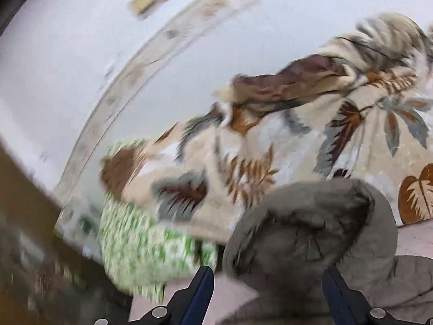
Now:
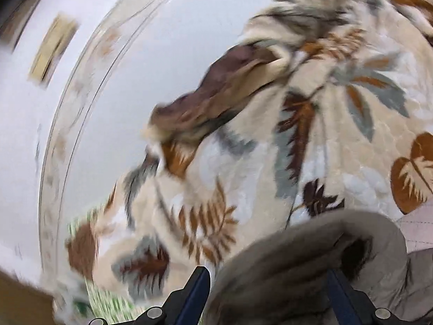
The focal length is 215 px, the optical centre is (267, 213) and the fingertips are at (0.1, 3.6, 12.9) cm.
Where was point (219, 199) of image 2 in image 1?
[267, 161]
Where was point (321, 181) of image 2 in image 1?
[349, 172]
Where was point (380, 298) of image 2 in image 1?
[365, 278]
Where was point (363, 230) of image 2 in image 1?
[371, 194]
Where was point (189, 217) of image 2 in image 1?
[239, 165]
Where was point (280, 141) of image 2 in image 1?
[329, 133]
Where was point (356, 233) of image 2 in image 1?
[366, 193]
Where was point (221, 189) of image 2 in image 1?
[271, 154]
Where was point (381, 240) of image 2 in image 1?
[379, 213]
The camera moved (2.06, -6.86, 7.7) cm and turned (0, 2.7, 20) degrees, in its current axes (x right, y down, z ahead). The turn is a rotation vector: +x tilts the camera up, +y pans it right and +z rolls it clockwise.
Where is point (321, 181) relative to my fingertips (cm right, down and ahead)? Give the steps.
In image 1: (349, 172)
Lens distortion: too large to triangulate
Estimated depth ≈ 26.5 cm
Right of the camera ≈ 6.9 cm
Down from the camera ≈ -4.0 cm
From the fingertips = (right, down, depth) − fingertips = (6.9, -4.0, 26.5) − (0.1, 3.6, 12.9) = (6.8, -7.6, 13.6) cm
Would closing now pinch that exact spot? no
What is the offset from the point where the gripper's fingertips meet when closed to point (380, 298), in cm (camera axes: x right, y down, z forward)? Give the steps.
In image 1: (365, 278)
Lens distortion: too large to triangulate
Estimated depth ≈ 25.0 cm
Right of the camera ≈ 15.5 cm
Down from the camera ≈ 11.7 cm
From the fingertips = (right, down, depth) − fingertips = (15.5, 11.7, 25.0) − (0.1, 3.6, 12.9) = (15.4, 8.1, 12.1) cm
Would closing now pinch that exact spot? no
